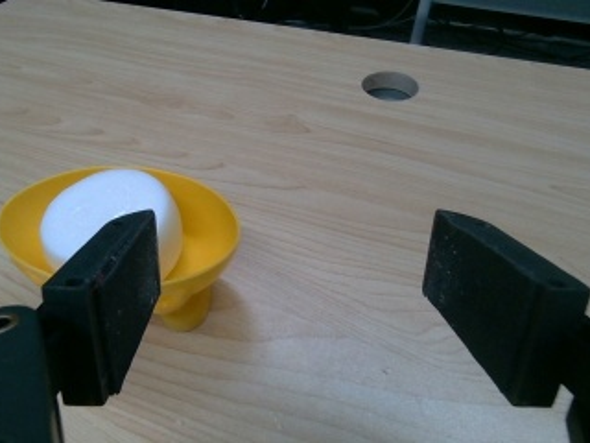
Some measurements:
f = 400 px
The small yellow-orange footed cup at (209, 229) has a depth from the camera of 20.7 cm.
The camera is separated from the spot at pixel (137, 412) by 18.4 cm.
From the lens, the spot at pixel (472, 338) is about 8.7 cm away.
Between the spot at pixel (211, 294) and the spot at pixel (89, 370), the object deeper in the scene is the spot at pixel (211, 294).
The spot at pixel (417, 107) sits 34.8 cm from the camera.
The camera is separated from the spot at pixel (288, 251) by 24.8 cm.
distance from the spot at pixel (89, 370) to the small yellow-orange footed cup at (209, 229) is roughly 14.3 cm
As the crow flies, the spot at pixel (288, 251) to the spot at pixel (472, 338) is 16.6 cm.
